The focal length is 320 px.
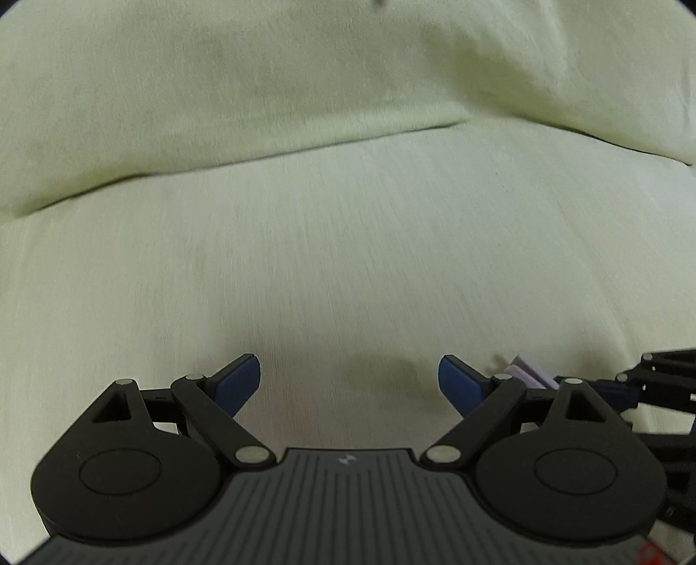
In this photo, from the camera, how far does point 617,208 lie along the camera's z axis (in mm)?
290

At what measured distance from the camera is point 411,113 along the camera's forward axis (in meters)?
0.34

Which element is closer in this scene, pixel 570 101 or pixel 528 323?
pixel 528 323

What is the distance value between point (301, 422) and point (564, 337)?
0.639ft

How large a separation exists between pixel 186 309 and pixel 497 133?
0.40 metres

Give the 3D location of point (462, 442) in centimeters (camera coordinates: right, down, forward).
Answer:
(2.5, 3.6, 6.5)

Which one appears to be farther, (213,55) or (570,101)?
(570,101)

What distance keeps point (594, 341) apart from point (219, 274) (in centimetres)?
29.5

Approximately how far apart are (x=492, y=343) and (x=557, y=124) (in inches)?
15.75

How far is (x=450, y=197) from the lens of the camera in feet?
0.93

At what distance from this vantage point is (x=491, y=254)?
0.814ft

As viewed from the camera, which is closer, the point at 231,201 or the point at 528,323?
the point at 528,323

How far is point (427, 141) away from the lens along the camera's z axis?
0.34 metres

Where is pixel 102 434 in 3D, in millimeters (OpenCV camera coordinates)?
(-59, 36, 55)

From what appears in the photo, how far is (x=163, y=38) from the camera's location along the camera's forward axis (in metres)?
0.19

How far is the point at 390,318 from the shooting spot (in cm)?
21.5

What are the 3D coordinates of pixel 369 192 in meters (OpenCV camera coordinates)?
(0.017, -0.080, 0.286)

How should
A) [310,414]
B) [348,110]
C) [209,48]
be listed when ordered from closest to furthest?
[310,414], [209,48], [348,110]

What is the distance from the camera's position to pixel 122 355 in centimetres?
19.1

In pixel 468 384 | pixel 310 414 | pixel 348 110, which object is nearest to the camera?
pixel 468 384

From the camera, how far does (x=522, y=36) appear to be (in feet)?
0.84

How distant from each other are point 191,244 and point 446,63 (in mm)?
316

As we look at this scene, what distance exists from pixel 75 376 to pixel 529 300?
1.158ft
